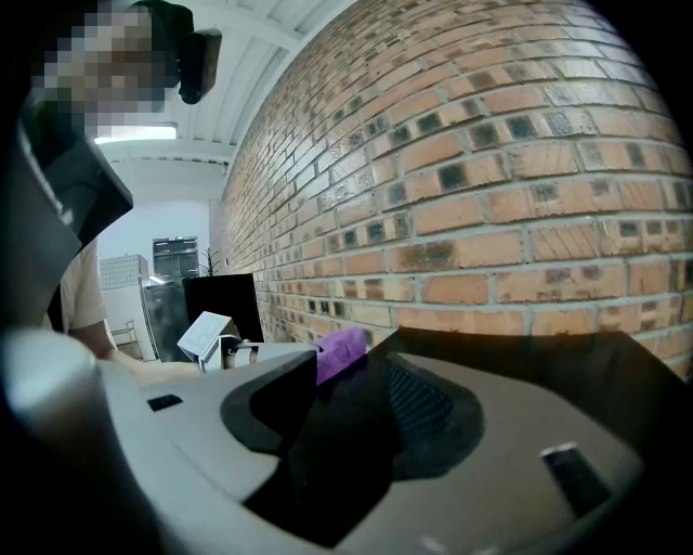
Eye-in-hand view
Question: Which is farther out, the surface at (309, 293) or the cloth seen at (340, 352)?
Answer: The surface at (309, 293) is more distant.

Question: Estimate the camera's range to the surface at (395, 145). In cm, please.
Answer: About 27.4 cm.

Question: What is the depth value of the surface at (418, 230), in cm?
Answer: 27.5 cm.

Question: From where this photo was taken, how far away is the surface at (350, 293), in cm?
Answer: The camera is 40.9 cm from the surface at (350, 293).

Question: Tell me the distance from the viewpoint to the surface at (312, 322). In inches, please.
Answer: Close to 21.7 in.

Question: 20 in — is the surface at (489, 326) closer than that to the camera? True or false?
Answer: true

